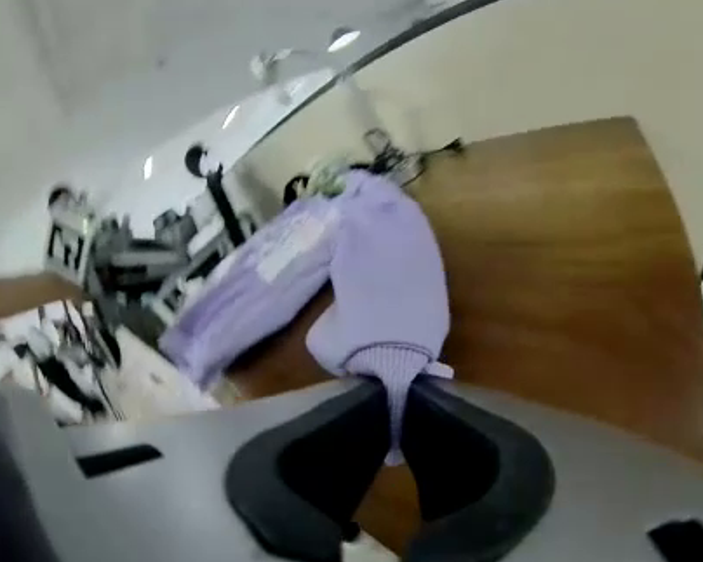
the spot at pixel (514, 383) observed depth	13.2 centimetres.
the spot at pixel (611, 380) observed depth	9.4 centimetres.
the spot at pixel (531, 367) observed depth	13.0 centimetres.
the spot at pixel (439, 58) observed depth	39.1 centimetres.
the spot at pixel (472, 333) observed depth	17.5 centimetres.
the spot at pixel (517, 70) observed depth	31.5 centimetres.
